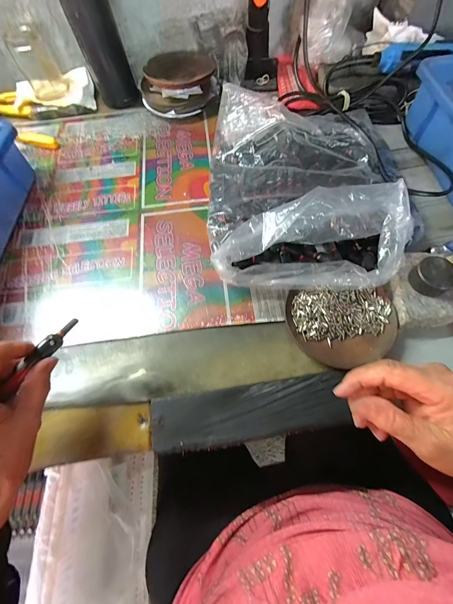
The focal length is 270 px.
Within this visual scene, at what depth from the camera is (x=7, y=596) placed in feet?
0.626

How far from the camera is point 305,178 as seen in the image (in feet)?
1.143

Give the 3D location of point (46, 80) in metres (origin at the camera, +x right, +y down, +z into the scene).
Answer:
(-0.303, -0.374, 0.449)

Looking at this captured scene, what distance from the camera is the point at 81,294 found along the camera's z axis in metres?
0.332

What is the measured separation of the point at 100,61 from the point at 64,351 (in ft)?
1.489

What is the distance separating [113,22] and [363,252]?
49.6 cm

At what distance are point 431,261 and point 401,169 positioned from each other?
218 millimetres

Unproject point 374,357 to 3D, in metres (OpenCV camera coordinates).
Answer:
(0.150, 0.057, 0.270)

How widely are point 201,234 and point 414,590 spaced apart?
0.376 meters

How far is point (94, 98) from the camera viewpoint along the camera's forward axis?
477 millimetres

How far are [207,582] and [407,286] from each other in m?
0.386

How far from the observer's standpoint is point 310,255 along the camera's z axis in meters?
0.329

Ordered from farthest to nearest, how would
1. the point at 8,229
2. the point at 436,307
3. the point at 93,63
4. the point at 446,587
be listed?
the point at 93,63 > the point at 8,229 > the point at 436,307 > the point at 446,587

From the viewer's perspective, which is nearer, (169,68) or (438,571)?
(438,571)

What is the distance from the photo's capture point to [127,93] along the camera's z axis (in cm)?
47.1

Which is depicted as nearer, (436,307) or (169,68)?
(436,307)

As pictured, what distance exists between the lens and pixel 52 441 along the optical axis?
0.263 meters

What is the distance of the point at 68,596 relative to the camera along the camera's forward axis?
382 millimetres

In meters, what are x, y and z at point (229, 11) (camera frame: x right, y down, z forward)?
(0.005, -0.474, 0.435)

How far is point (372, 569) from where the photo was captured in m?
0.203

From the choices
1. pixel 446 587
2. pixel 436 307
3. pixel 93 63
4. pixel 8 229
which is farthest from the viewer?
pixel 93 63

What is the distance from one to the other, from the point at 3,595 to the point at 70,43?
27.52 inches

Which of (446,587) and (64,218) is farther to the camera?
(64,218)
